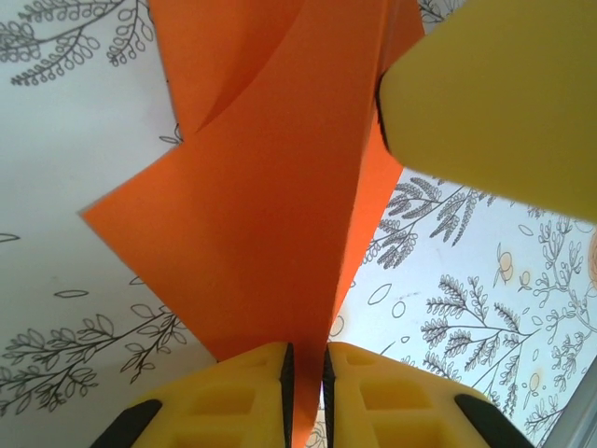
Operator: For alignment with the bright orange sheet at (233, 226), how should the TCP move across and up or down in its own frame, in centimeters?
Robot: left by 1.8 centimeters, then up by 3.4 centimeters
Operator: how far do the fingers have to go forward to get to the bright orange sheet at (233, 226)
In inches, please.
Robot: 0.3 inches
